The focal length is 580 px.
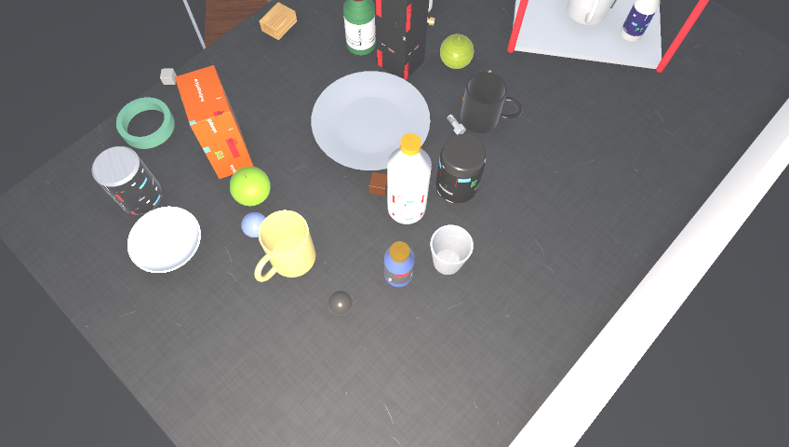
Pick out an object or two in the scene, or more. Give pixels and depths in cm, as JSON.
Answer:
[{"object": "bottle", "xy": [398, 264], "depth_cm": 87.7}, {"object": "jar", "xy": [461, 168], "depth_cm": 91.2}]

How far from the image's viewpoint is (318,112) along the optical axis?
3.514 feet

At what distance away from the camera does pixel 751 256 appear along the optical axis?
1876 mm

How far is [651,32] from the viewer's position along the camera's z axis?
3.829ft

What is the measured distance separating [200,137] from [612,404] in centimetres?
138.2

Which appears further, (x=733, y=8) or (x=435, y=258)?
(x=733, y=8)

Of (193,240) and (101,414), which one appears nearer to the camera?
(193,240)

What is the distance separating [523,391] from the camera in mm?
883

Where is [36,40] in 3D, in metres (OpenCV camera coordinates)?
(-1.372, -0.701, 2.217)

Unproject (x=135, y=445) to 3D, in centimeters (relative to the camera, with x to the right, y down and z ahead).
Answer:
(-72.6, 62.2, 162.0)

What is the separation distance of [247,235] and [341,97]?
0.324 metres

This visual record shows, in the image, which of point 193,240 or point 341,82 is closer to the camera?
point 193,240

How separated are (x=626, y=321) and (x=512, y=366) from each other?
20.8 centimetres

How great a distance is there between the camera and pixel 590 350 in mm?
860

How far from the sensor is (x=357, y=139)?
106.4 centimetres

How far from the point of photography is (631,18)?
1.117 metres

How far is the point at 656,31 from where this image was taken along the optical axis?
3.833 ft

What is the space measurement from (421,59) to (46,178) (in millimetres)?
719
